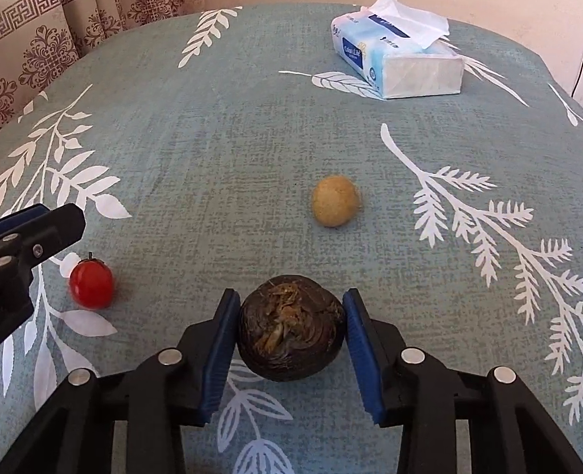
The point at x=77, y=245 closer than the point at x=56, y=139?
Answer:
yes
Length of the straight line joining the point at x=56, y=139 and the point at x=456, y=376? Answer in cm.
Answer:
36.5cm
Find the depth of the point at x=456, y=376. Answer in cm.
Answer:
7.1cm
Checking: how far is the point at x=279, y=283 from the point at x=287, y=45? Answer in cm.
Answer:
31.5cm
Which has the larger distance to the camera, the point at x=279, y=283 or the point at x=507, y=49?
Answer:
the point at x=507, y=49
is the point at x=135, y=223 nearer to camera compared to the point at x=287, y=45
Answer:
yes
Could you work out the distance between the point at x=507, y=49 and the point at x=77, y=245? Answer in cm.
Answer:
54.0cm
